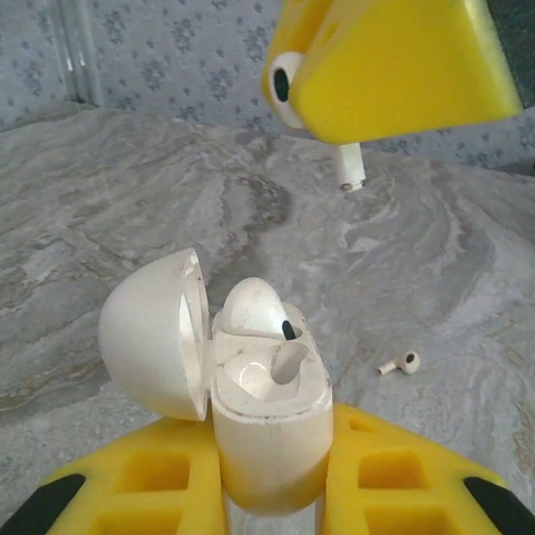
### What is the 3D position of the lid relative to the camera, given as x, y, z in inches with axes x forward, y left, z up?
(2.6, 0.6, -0.4)

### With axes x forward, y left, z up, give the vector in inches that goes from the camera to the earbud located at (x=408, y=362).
(12.1, -4.2, -2.6)

